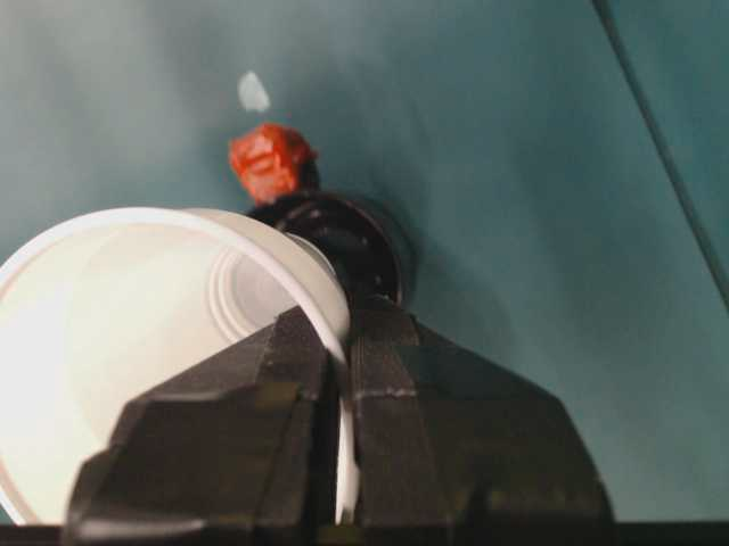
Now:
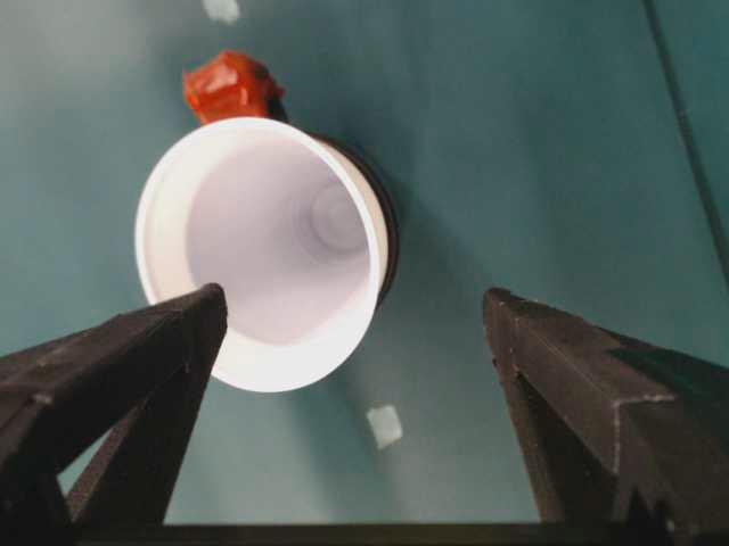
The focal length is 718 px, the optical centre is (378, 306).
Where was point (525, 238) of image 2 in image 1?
[532, 273]
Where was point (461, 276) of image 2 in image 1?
[478, 311]
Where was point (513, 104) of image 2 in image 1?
[512, 156]
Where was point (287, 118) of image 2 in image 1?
[319, 179]
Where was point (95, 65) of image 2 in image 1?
[154, 150]
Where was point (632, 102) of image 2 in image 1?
[620, 147]
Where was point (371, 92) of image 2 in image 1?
[387, 155]
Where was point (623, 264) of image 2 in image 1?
[624, 291]
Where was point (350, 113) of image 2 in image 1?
[370, 174]
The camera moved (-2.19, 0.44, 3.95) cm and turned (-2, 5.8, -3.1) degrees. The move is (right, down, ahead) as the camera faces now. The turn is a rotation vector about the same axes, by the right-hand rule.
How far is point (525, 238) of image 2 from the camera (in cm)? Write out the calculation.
In image 1: (532, 273)
Lens distortion: small
Without the rotation = (532, 273) rotated by (2, -5.8, 3.1) degrees = (460, 255)
Parallax in x = 460 - 525 = -65 px
Pixels from centre = 460 - 378 = 82 px
Depth = (focal length * move right - pixels from centre * move ahead) / parallax = (718 * (-2.19) - 82 * 3.95) / (-65) = (-1572.42 - 323.9) / (-65) = -1896.32 / (-65) = 29.2 cm
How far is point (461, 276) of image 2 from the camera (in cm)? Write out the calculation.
In image 1: (478, 311)
Lens distortion: small
Without the rotation = (478, 311) rotated by (2, -5.8, 3.1) degrees = (405, 289)
Parallax in x = 405 - 461 = -56 px
Pixels from centre = 405 - 378 = 27 px
Depth = (focal length * move right - pixels from centre * move ahead) / parallax = (718 * (-2.19) - 27 * 3.95) / (-56) = (-1572.42 - 106.65) / (-56) = -1679.07 / (-56) = 30.0 cm
